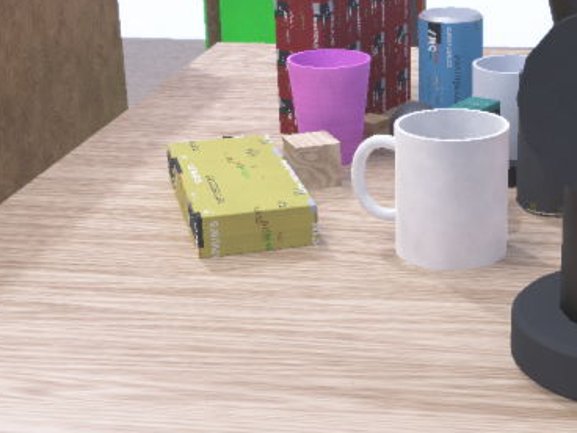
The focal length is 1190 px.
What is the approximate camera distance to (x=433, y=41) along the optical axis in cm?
117.3

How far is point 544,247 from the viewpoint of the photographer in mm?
919

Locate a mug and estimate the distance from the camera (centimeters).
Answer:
(444, 187), 86.3 centimeters

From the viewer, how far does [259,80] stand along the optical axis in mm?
1446

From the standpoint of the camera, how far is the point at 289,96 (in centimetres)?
121.4

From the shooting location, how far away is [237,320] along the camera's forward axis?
822 millimetres

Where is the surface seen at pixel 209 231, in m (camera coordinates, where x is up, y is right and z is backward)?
(-0.011, -0.060, -0.921)

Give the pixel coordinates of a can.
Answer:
[447,54]

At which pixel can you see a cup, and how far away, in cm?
[331, 94], 109.3 cm

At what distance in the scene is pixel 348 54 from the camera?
3.762ft

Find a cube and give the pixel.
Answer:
(314, 159)

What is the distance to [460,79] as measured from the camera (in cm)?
117.9

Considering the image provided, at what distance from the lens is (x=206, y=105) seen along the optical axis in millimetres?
1346
